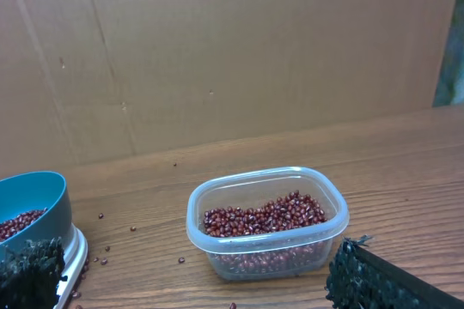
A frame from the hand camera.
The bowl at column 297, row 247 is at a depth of 261 millimetres.
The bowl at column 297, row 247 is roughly 152 millimetres across.
